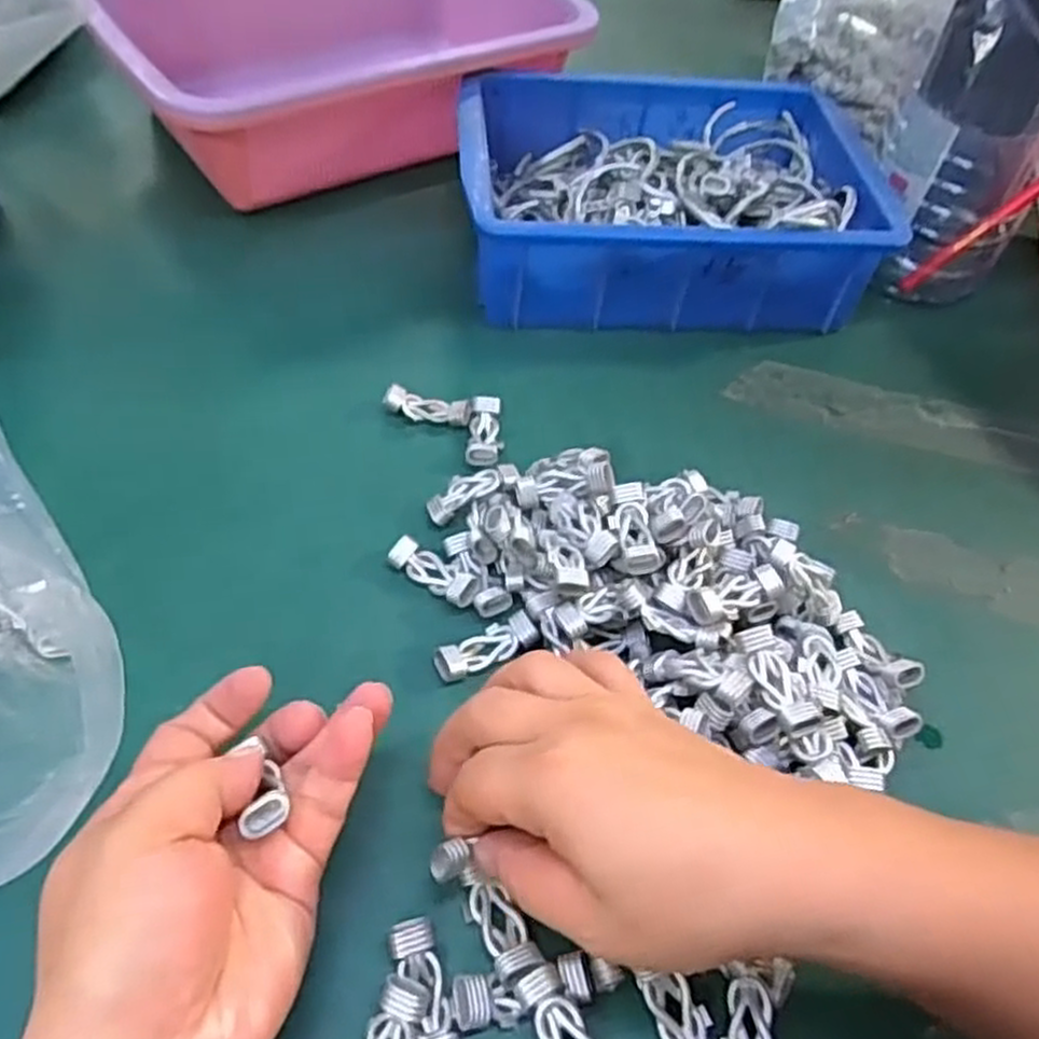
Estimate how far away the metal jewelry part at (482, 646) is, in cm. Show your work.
Opposite edges: (436, 671), (535, 625)
Actual size ~ 4.6 cm
Size in pixels = sqrt((535 - 436)**2 + (671 - 625)**2) = 109 px
Focal length ~ 820 px
Distance from the camera = focal length * actual size / size in pixels = 820 * 4.6 / 109 = 34.6 cm
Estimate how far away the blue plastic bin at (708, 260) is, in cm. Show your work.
Opposite edges: (466, 204), (906, 212)
Actual size ~ 27.4 cm
Size in pixels = sqrt((906 - 466)**2 + (212 - 204)**2) = 440 px
Distance from the camera = focal length * actual size / size in pixels = 820 * 27.4 / 440 = 51.1 cm
